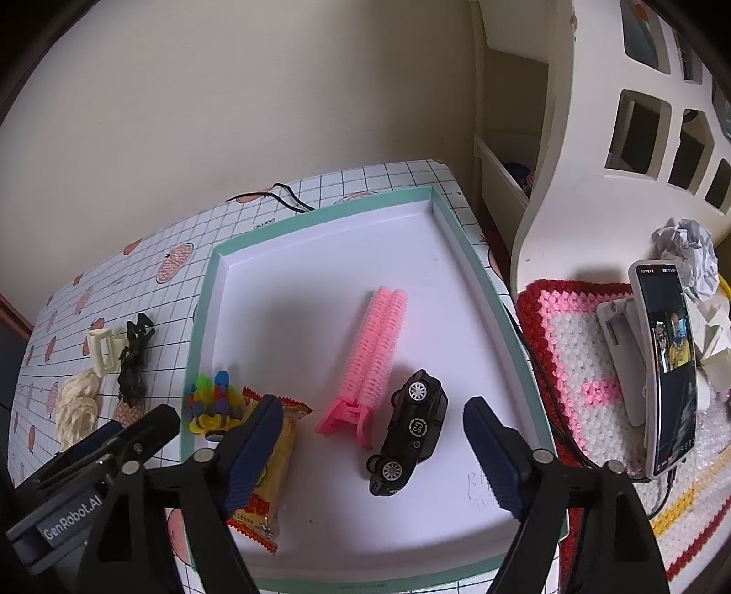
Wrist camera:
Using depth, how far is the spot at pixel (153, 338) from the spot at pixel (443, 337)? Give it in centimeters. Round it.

About 30 centimeters, straight-line.

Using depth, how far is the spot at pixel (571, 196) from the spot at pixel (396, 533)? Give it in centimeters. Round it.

About 24 centimeters, straight-line.

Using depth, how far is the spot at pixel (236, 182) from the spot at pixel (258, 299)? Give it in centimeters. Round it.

About 31 centimeters, straight-line.

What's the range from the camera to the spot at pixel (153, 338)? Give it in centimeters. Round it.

Maybe 25 centimeters.

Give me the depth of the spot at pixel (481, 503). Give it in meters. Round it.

Approximately 0.13 meters.

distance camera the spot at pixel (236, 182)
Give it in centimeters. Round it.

Its depth is about 41 centimeters.

